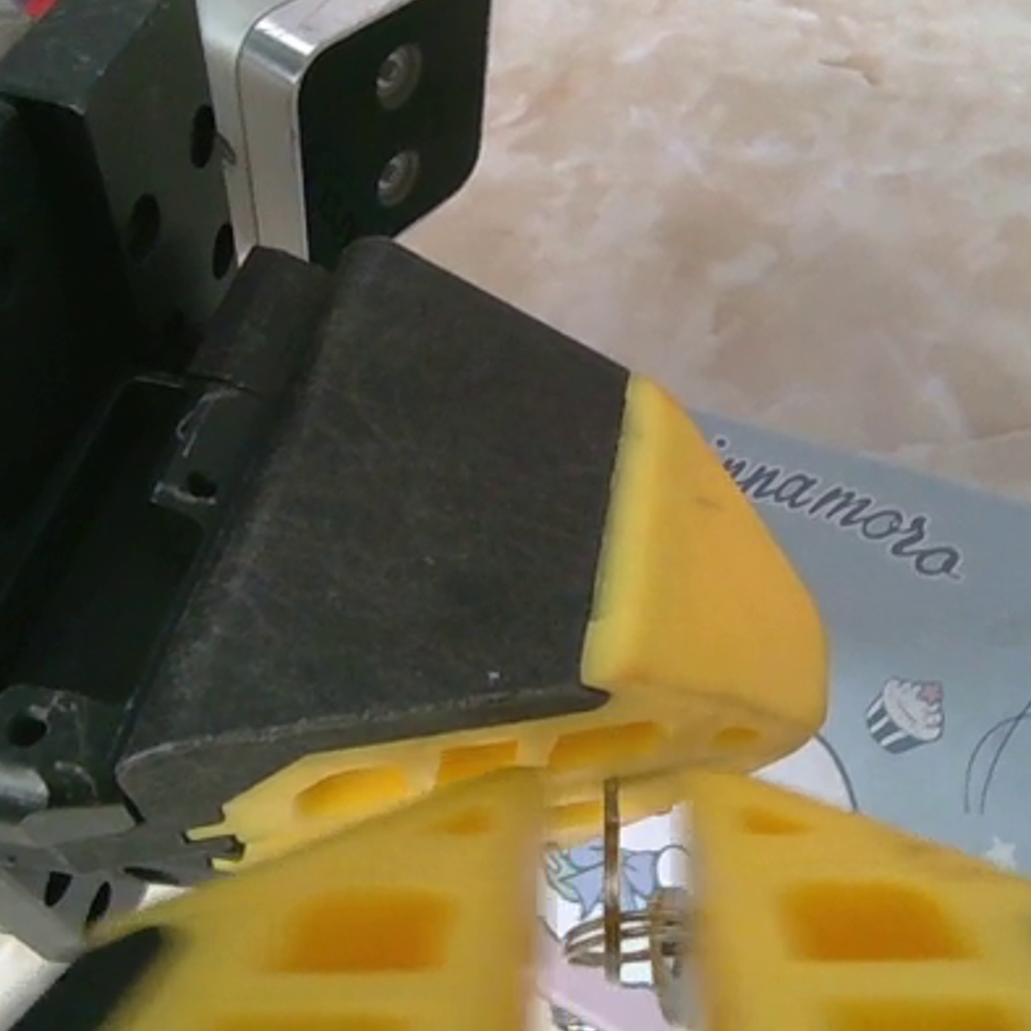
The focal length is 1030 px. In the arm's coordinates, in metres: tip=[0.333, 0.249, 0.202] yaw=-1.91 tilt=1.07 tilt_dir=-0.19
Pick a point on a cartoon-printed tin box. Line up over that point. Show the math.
Cartoon-printed tin box: pixel (1008, 634)
Going straight down, the gripper lands at: (830, 1007)
Offset right in the image ≈ 0.050 m
Offset up in the image ≈ 0.058 m
Image right, in the arm's axes = (cos(yaw), sin(yaw)) = (cos(-1.91), sin(-1.91)) = (-0.333, -0.943)
Image up, in the arm's axes = (-sin(yaw), cos(yaw)) = (0.943, -0.333)
Move = offset right × image right + offset up × image up = 0.050 × (-0.333, -0.943) + 0.058 × (0.943, -0.333) = (0.038, -0.066) m
Goal = tip + move = (0.333, 0.249) + (0.038, -0.066) = (0.371, 0.183) m
Length of the move = √(0.038² + (-0.066)²) = 0.076 m
Lined up to begin with (within 0.02 m)? 0.076 ≥ 0.02, so no
